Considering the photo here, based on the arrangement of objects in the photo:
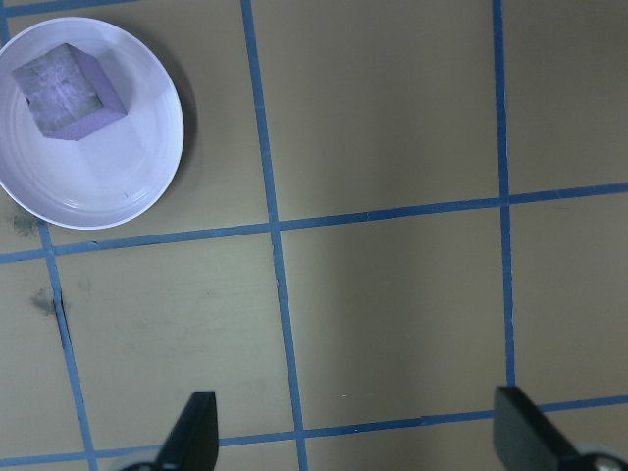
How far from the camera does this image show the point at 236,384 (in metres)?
0.506

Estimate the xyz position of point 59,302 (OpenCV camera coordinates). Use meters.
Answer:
(-0.282, 0.076, 0.491)

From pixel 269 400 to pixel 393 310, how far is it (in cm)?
17.3

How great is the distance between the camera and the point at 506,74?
1.490ft

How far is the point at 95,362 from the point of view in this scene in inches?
19.75

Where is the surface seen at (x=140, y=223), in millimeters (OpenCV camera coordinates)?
(-188, -10, 477)

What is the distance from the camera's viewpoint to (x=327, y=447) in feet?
1.703

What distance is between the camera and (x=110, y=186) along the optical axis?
1.533 ft

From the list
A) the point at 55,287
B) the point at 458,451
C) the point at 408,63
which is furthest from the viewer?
the point at 458,451

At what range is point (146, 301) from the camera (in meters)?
0.491

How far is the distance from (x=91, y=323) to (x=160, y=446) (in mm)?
163

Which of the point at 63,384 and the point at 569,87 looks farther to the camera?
the point at 63,384

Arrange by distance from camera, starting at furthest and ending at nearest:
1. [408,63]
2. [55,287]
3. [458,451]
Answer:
[458,451] > [55,287] > [408,63]

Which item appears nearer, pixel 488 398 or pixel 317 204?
pixel 317 204

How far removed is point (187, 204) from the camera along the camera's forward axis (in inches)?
18.66

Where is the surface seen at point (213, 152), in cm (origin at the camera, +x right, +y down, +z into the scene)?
(-10.9, -8.2, 46.6)

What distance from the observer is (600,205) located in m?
0.475

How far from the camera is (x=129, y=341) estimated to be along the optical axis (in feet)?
1.634

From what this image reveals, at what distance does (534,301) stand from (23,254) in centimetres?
55.2

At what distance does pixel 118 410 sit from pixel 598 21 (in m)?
0.653

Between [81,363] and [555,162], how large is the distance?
0.553 m

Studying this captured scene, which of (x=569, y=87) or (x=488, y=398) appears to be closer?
(x=569, y=87)

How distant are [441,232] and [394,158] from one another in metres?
0.092
